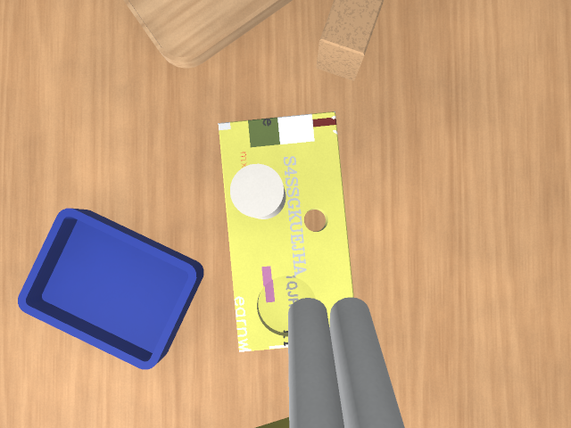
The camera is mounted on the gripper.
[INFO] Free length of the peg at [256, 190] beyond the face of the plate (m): 0.039 meters
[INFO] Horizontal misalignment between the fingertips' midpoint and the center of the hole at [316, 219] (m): 0.028 meters
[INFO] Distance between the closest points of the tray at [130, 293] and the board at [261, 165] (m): 0.018 meters
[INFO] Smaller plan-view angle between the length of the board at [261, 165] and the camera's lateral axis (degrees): 85 deg
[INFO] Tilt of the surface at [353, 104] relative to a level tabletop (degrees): 0 deg
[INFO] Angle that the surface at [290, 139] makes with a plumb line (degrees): 90 deg
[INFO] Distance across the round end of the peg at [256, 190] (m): 0.022 meters
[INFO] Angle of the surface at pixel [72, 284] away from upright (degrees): 90 deg
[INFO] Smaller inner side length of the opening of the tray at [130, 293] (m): 0.049 meters
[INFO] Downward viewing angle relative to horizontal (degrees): 88 deg
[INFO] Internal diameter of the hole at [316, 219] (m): 0.012 meters
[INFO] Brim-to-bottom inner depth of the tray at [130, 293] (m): 0.014 meters
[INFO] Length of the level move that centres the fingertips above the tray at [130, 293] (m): 0.102 meters
